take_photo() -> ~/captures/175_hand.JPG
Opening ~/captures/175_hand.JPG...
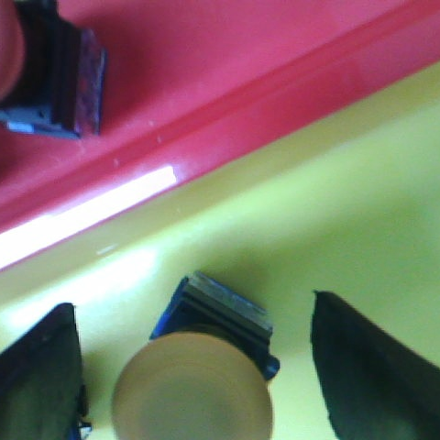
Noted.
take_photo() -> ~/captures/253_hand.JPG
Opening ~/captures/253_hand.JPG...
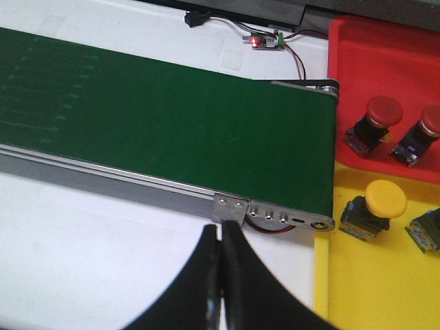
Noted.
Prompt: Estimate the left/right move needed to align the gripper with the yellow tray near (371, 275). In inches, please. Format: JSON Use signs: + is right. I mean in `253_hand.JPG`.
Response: {"right_in": 6.0}

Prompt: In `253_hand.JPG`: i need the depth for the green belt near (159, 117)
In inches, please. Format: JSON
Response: {"estimate_in": 13.9}

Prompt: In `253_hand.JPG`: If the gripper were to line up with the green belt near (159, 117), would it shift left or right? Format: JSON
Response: {"estimate": "left"}

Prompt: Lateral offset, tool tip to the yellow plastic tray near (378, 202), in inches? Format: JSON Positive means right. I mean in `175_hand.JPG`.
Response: {"right_in": 2.6}

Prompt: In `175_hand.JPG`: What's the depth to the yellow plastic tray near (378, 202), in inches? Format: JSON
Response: {"estimate_in": 6.7}

